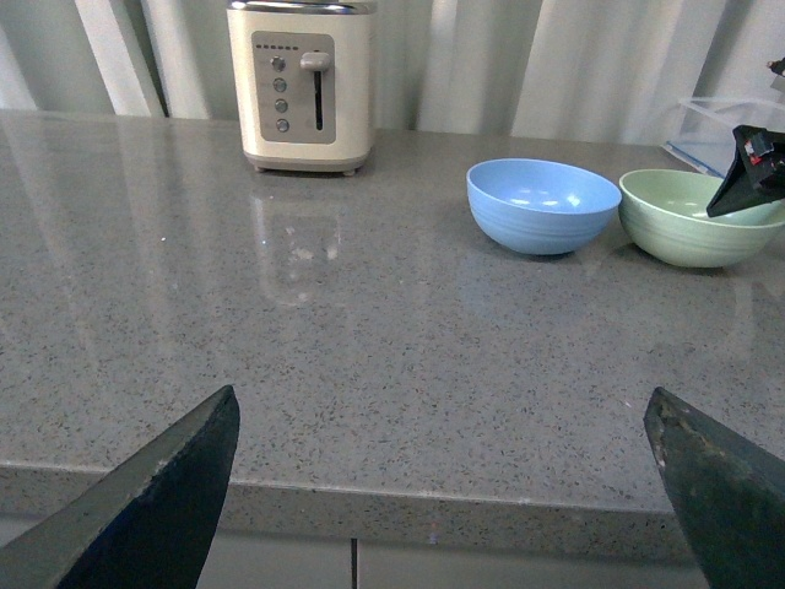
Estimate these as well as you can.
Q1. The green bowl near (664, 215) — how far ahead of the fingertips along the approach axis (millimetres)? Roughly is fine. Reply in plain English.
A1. Counting only the direction the gripper points, the green bowl near (664, 215) is ahead of the jaw tips by 289 mm.

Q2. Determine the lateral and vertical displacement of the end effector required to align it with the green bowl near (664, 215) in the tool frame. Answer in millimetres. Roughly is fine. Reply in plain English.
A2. The alignment correction needed for the green bowl near (664, 215) in the end effector's frame is 206 mm to the right and 63 mm down.

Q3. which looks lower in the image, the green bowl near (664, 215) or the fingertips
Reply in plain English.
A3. In the image, the fingertips appear lower than the green bowl near (664, 215).

